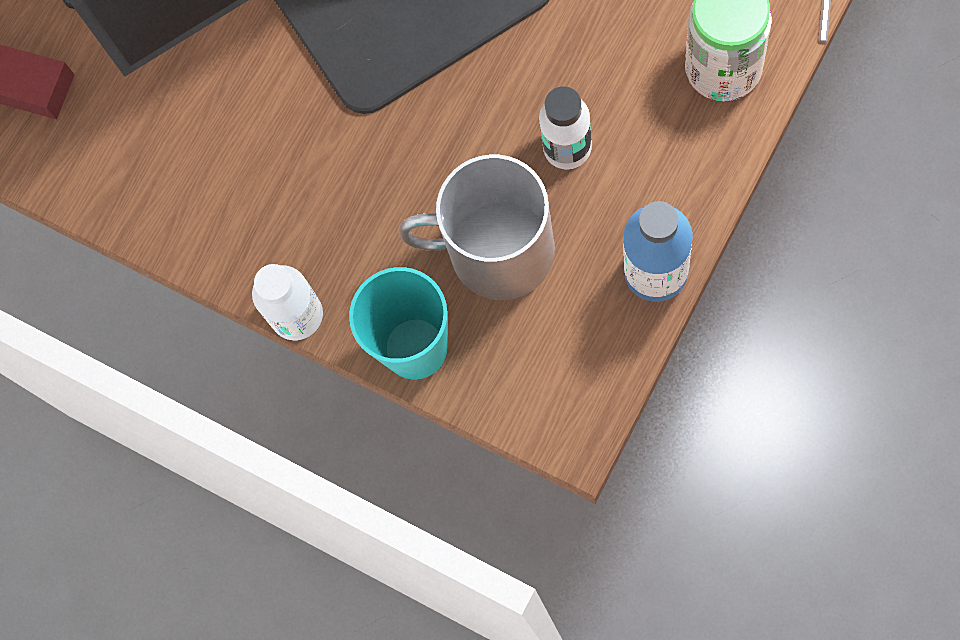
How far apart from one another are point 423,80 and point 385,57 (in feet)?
0.132

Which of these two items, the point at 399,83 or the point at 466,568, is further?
the point at 399,83

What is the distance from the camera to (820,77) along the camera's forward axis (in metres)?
2.259

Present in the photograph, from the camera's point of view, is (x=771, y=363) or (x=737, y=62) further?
(x=771, y=363)

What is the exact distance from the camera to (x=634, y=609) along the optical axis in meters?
2.099

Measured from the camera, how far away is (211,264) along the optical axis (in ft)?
4.800

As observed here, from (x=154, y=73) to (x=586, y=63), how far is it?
389mm

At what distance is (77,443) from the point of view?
2218 mm

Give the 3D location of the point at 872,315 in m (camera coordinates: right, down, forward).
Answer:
(0.507, -0.006, 2.169)

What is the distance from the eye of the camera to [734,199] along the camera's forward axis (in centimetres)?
143.7

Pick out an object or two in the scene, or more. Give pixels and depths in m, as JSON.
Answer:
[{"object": "cup", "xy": [401, 321], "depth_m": 1.427}]

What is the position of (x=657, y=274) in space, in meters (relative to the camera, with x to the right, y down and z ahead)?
(0.142, -0.036, 1.341)

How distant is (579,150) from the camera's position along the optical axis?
1.421 metres

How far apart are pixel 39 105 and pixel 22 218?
0.857 m

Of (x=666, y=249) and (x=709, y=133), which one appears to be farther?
(x=709, y=133)

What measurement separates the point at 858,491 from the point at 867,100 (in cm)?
52.8

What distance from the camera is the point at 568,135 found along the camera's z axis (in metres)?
1.386

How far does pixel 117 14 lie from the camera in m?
1.272
